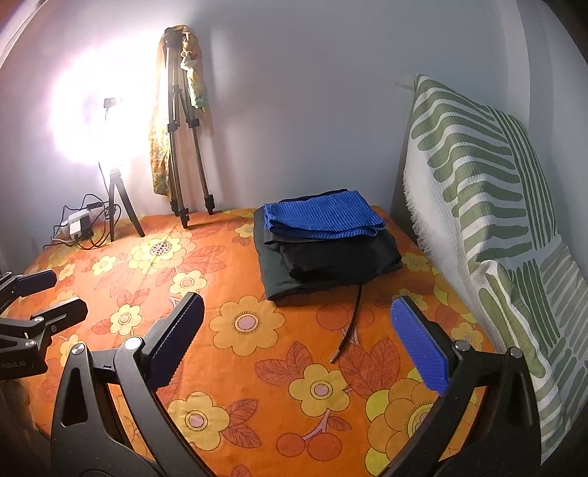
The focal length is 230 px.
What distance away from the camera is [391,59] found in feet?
1.430

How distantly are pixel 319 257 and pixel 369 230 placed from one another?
116 millimetres

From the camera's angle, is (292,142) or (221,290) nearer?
(221,290)

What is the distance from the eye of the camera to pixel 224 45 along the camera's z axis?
0.388m

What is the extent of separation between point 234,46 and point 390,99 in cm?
43.1

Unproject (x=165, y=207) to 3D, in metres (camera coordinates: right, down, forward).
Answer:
(-0.381, -0.074, 0.582)

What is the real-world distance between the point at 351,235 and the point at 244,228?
259 millimetres

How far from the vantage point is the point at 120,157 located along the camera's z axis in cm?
42.2

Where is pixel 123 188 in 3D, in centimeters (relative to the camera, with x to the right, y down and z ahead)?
(-43.0, -11.0, 44.0)

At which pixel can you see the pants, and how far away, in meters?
(326, 257), 0.348 meters

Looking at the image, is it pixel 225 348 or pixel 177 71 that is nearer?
pixel 225 348

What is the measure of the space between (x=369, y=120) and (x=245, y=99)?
324 millimetres

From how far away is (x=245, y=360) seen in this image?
246 millimetres

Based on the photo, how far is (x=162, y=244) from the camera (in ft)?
1.491

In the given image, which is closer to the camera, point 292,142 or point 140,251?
point 140,251

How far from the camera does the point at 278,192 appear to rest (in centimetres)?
61.0

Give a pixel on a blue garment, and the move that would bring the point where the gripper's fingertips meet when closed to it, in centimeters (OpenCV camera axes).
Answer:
(323, 217), offset (5.3, -6.5, 29.6)

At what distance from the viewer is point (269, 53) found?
0.415 metres

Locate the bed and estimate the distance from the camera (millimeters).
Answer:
[257, 352], 257 millimeters

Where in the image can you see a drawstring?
(353, 321)

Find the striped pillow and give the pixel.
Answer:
[488, 191]

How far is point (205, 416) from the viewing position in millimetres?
172
